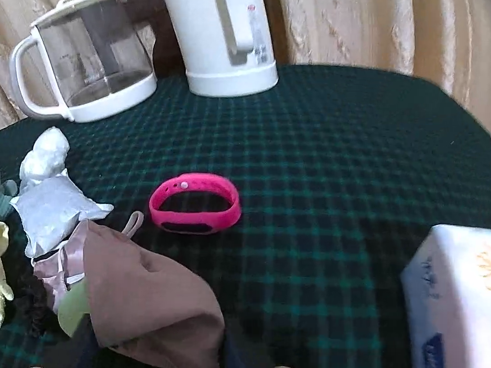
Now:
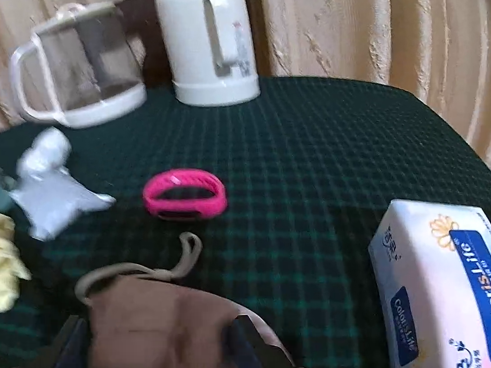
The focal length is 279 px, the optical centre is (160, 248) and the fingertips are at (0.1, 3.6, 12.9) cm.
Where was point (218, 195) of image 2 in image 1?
[232, 204]
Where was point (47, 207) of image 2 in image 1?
[42, 216]
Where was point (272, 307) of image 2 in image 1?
[288, 345]
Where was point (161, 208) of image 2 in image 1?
[167, 220]
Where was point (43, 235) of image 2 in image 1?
[35, 249]
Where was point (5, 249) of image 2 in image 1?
out of view
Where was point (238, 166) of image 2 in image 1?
[255, 167]
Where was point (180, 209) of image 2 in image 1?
[188, 222]
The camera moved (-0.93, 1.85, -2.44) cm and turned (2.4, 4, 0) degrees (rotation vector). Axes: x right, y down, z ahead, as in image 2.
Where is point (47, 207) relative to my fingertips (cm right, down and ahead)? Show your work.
In image 1: (42, 216)
Lens distortion: small
With the camera's turn undone = (42, 216) rotated by (-2.4, -4, 0) degrees = (19, 227)
Disparity in x = 19 - 47 = -28 px
Pixels from centre = 19 - 160 = -141 px
Depth = (focal length × move right - pixels from centre × move ahead) / disparity = (279 × (-0.93) - (-141) × (-2.44)) / (-28) = (-259.47 - 344.04) / (-28) = -603.51 / (-28) = 21.6 cm
Right of the camera ≈ -9.4 cm
Down from the camera ≈ -3.4 cm
Offset = (right, down, depth) - fingertips = (-9.4, -3.4, 21.6) - (0.1, 3.6, 12.9) = (-9.5, -7.0, 8.7) cm
Between the fingers? no
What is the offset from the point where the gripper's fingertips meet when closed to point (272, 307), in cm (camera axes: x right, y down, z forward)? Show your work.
In image 1: (288, 345)
Lens distortion: too large to triangulate
Depth by eye ≈ 14.2 cm
Right of the camera ≈ 6.1 cm
Down from the camera ≈ 3.2 cm
Offset = (right, down, depth) - fingertips = (6.1, 3.2, 14.2) - (0.1, 3.6, 12.9) = (6.0, -0.4, 1.3) cm
Between the fingers? no
